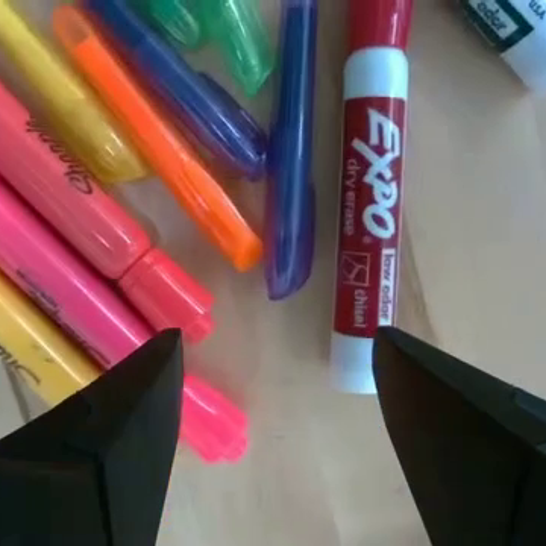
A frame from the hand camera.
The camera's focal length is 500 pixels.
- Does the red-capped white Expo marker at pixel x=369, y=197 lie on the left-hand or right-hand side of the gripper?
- right
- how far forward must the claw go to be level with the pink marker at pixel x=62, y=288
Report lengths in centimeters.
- 2.8 cm
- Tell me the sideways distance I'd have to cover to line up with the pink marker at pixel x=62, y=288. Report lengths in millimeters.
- left: 59 mm
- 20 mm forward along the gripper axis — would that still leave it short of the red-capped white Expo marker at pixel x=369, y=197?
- yes
